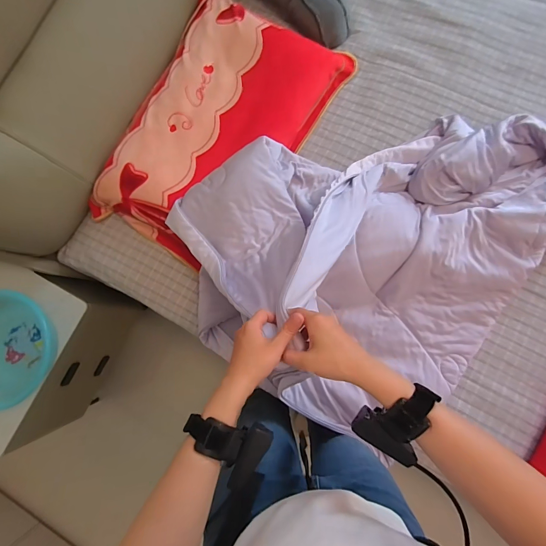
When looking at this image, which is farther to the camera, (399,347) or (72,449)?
(72,449)

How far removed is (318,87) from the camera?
86.2 cm

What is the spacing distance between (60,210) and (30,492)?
1.31 m

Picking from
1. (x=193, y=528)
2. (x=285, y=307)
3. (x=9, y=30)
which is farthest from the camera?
(x=9, y=30)

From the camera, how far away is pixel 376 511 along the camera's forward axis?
42.5 centimetres

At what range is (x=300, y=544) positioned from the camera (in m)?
0.28

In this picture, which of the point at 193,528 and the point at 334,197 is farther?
the point at 334,197

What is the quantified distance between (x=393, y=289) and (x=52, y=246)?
924 mm

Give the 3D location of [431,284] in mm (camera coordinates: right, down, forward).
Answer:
(370, 25, 771)

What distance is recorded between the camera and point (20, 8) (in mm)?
630

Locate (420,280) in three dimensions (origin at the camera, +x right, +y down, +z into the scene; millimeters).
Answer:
(343, 17, 770)

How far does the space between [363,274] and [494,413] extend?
0.44 meters

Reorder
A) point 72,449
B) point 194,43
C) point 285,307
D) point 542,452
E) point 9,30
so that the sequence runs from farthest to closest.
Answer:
point 72,449 → point 194,43 → point 542,452 → point 9,30 → point 285,307

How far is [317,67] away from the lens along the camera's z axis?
843 mm

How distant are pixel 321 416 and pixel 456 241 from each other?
50.8cm

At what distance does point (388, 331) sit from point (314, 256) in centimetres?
33.7

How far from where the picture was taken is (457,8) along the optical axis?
36.11 inches

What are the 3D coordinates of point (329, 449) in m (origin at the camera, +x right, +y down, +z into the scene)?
(0.122, 0.383, 0.721)

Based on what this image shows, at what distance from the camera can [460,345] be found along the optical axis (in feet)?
2.55

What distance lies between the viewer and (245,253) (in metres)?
0.72

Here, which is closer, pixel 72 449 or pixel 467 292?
pixel 467 292

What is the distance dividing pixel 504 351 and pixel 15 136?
3.969 ft

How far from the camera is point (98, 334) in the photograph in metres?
1.15
